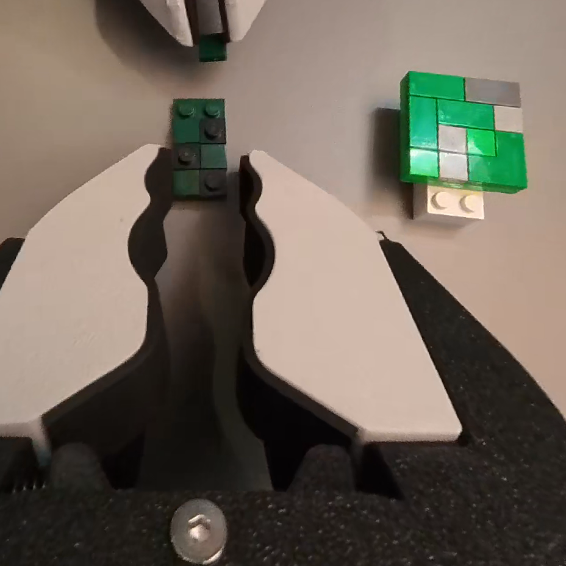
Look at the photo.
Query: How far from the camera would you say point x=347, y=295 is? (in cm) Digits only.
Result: 8.7
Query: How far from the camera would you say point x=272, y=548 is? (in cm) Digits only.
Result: 5.4
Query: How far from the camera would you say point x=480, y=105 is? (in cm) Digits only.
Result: 14.4
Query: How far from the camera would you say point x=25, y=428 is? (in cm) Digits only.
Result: 6.2
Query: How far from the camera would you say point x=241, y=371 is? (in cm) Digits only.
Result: 8.2
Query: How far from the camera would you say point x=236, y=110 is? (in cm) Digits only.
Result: 14.7
